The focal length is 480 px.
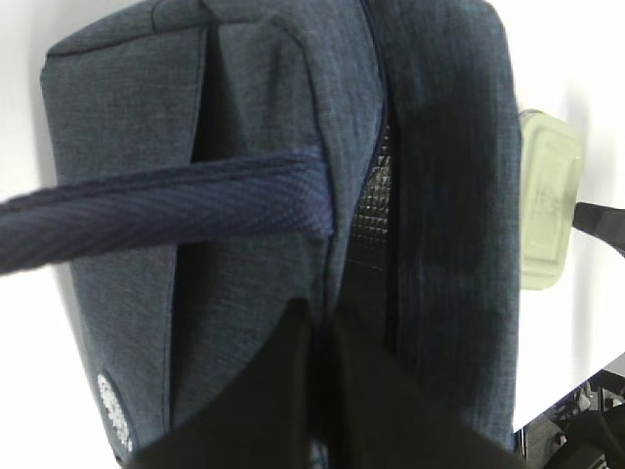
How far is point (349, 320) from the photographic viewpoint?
0.343 feet

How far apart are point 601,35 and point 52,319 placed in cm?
56.1

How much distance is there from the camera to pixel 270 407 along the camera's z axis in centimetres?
7.1

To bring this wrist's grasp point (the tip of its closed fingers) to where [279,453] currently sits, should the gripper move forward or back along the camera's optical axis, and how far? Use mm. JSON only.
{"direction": "back", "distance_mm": 63}

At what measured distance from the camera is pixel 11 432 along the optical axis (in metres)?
0.25

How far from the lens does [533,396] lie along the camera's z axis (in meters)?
0.51

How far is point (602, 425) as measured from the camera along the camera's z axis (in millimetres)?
1033

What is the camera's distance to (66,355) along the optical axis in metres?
0.27

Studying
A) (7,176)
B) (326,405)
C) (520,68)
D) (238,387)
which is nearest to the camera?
(238,387)

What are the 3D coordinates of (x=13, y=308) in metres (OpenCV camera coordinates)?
(-0.154, 0.046, 0.249)

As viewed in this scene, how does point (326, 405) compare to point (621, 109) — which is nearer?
point (326, 405)

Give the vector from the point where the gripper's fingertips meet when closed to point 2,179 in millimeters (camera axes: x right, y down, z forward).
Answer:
(-156, -51, 119)

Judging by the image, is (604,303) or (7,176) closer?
(7,176)

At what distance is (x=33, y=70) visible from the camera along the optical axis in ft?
0.79

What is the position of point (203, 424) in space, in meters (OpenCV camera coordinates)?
(-0.015, 0.028, 0.066)

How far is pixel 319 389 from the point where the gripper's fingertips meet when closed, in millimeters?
15

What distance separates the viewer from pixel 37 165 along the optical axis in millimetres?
247

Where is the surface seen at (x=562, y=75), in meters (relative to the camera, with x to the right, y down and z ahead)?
(0.245, -0.140, 0.475)

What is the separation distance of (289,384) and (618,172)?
0.60 meters

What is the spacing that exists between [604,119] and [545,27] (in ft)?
0.47

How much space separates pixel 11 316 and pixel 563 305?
506 millimetres

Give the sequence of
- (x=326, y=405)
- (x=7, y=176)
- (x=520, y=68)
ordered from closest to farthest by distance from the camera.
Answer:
(x=326, y=405)
(x=7, y=176)
(x=520, y=68)

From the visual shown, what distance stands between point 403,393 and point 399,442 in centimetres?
1.5

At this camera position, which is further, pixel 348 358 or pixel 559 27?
pixel 559 27

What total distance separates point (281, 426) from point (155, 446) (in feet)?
0.05

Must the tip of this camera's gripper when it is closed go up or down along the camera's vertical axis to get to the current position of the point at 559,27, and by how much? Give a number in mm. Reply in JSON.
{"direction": "up", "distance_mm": 215}

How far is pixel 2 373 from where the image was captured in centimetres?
24.9
